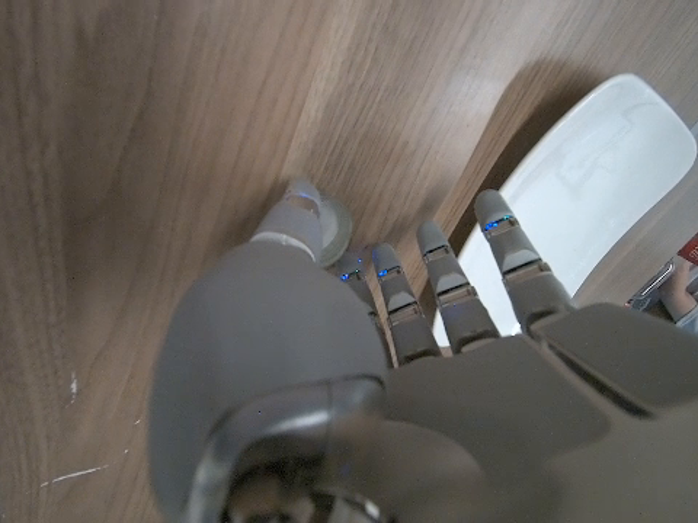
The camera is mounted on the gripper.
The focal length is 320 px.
Between the point at (269, 26) and the point at (659, 28), how much farther out is the latter? -> My estimate is 81 millimetres.
The point at (672, 47) is how far from the camera? -> That's 211 millimetres.
The point at (697, 76) — depth? -> About 237 millimetres from the camera.
Would you say the point at (195, 34) is behind the point at (287, 112), depth-wise, from the camera's view? -> no
